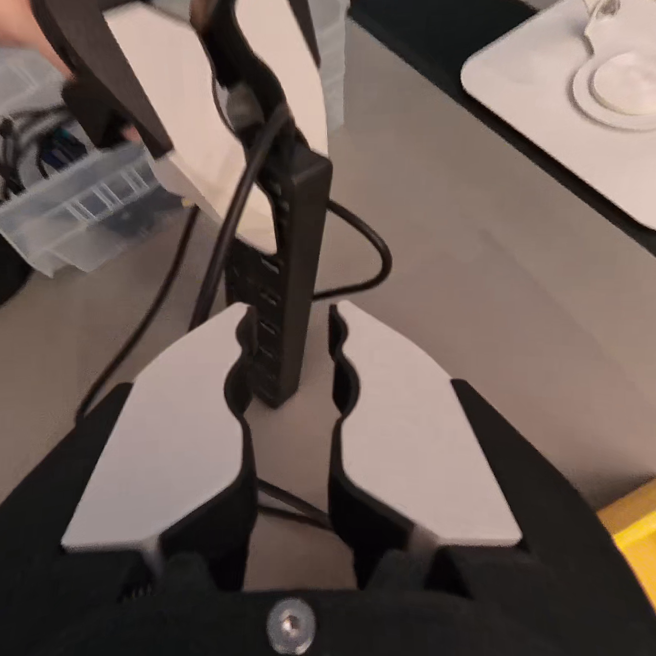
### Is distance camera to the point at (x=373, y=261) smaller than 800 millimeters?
yep

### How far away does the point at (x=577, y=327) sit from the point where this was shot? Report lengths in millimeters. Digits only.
285

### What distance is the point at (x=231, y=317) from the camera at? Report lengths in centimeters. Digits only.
11.7

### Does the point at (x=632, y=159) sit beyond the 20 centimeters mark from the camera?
yep

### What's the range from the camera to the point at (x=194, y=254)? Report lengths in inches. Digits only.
13.8

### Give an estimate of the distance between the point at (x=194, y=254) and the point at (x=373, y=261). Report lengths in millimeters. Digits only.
150

